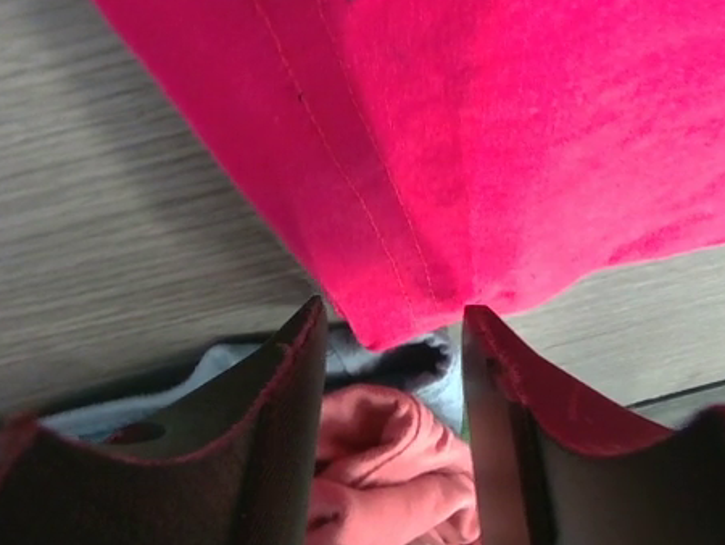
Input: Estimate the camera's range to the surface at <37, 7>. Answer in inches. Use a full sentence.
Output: The surface at <37, 7> sits 2.8 in from the camera.
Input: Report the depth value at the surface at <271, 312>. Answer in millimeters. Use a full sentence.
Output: In this image, the depth of the surface at <271, 312> is roughly 157 mm.
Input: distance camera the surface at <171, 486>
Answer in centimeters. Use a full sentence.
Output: Looking through the camera, the surface at <171, 486> is about 5.0 cm away.
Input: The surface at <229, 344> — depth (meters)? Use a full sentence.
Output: The surface at <229, 344> appears at a camera distance of 0.170 m.
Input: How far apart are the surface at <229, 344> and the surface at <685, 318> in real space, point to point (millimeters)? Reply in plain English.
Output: Straight-line distance, the surface at <229, 344> to the surface at <685, 318>: 175 mm.
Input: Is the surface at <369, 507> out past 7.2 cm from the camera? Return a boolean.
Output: True
